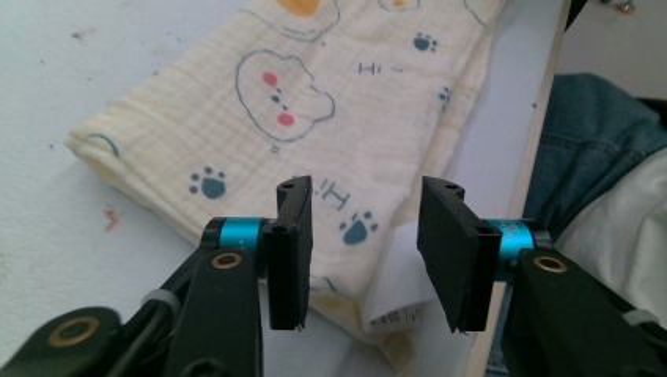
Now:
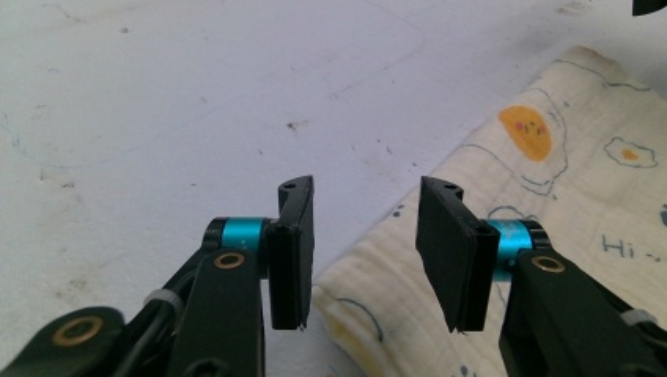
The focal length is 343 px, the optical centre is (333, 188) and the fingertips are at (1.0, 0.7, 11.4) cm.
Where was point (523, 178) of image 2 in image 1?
[284, 28]
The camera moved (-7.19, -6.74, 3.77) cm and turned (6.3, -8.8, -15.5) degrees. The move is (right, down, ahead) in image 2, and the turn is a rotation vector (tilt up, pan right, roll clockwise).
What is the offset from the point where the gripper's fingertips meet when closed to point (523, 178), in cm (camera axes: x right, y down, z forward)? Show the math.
Match in image 1: (284, 28)
Lens distortion: small
With the camera's turn undone = (284, 28) rotated by (-6.3, 8.8, 15.5) degrees = (375, 72)
Parallax in x = 375 - 523 = -148 px
Pixels from centre = 375 - 333 = 42 px
Depth = (focal length * move right - pixels from centre * move ahead) / parallax = (343 * (-7.19) - 42 * 3.77) / (-148) = (-2466.17 - 158.34) / (-148) = -2624.51 / (-148) = 17.7 cm
Right of the camera = (x - centre x) * depth / focal length = (523 - 333) * 17.7 / 343 = 9.8 cm
Down from the camera = (y - centre y) * depth / focal length = (178 - 188) * 17.7 / 343 = -0.5 cm
Offset = (right, down, depth) - fingertips = (9.8, -0.5, 17.7) - (1.0, 0.7, 11.4) = (8.8, -1.2, 6.3) cm
Would closing now pinch that exact spot? no
